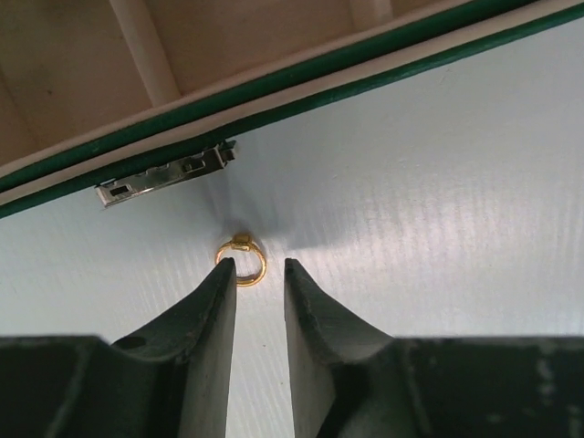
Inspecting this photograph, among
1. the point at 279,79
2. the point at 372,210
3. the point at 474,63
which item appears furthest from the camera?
the point at 372,210

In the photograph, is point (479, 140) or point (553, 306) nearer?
point (479, 140)

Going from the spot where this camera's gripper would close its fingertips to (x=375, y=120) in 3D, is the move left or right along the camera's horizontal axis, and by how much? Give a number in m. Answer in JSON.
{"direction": "right", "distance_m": 0.042}

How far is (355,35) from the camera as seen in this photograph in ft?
0.27

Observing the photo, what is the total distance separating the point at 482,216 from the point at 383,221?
0.04 m

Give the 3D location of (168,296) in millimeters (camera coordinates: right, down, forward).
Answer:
(-56, 35, 173)

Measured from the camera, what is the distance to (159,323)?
0.09 metres

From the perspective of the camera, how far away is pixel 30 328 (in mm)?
182

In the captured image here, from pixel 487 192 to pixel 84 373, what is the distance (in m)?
0.15

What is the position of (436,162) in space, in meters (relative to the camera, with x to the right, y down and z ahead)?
(0.053, -0.021, 0.148)

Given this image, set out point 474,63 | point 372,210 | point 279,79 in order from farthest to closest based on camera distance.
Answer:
point 372,210 → point 474,63 → point 279,79

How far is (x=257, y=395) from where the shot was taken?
0.639ft

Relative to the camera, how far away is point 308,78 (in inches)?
3.28

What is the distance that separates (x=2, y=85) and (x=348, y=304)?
145 mm

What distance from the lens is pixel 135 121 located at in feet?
0.28

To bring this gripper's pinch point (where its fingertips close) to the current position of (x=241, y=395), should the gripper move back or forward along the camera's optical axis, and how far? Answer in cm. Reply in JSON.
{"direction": "forward", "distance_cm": 4.6}

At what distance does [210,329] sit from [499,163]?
0.401ft

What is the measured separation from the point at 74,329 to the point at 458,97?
0.19 m

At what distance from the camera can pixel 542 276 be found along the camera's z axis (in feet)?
0.55

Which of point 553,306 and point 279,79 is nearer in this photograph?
point 279,79

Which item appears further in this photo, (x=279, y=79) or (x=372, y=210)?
(x=372, y=210)

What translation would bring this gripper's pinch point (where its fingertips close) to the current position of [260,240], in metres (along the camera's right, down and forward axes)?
(0.000, -0.009, 0.013)

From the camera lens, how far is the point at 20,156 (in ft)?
0.32

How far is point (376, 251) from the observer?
0.534 ft

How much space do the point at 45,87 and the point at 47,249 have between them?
0.09 meters

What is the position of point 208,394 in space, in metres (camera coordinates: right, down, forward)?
(-0.016, 0.034, 0.074)

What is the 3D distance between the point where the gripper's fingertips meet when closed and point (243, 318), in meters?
0.04
